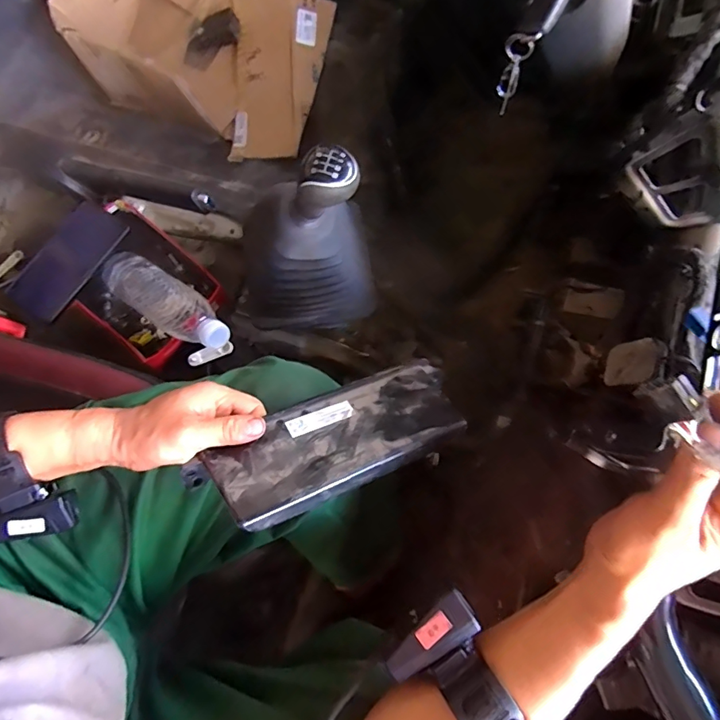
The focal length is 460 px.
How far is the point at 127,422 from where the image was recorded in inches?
14.30

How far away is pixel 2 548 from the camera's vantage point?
0.40m

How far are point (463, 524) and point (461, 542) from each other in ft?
0.10

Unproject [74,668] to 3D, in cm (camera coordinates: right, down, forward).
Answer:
(-19.7, 21.3, 31.5)

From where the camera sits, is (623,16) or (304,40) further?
(304,40)

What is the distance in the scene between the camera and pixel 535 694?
0.28 m

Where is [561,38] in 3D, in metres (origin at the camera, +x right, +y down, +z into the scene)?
(0.218, -0.347, 0.493)

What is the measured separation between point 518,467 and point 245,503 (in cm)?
60.6

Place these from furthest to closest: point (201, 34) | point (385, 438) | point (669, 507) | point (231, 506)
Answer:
1. point (201, 34)
2. point (385, 438)
3. point (231, 506)
4. point (669, 507)

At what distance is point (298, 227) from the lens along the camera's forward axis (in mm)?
461

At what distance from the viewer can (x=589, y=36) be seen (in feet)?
1.59

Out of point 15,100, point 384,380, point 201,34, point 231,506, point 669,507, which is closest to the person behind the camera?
point 669,507

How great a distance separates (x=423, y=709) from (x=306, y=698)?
123 mm

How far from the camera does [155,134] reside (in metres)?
0.77

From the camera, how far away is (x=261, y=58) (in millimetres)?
835

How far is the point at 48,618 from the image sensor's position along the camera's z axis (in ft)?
1.19

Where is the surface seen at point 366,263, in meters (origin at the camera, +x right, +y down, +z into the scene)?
(0.007, -0.115, 0.546)

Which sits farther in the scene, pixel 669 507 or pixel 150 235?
pixel 150 235

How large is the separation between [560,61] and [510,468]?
2.003 ft

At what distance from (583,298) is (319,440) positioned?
27.64 inches

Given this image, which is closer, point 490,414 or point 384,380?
point 384,380

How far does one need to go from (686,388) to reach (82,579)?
49.0 centimetres

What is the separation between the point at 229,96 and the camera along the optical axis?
845mm
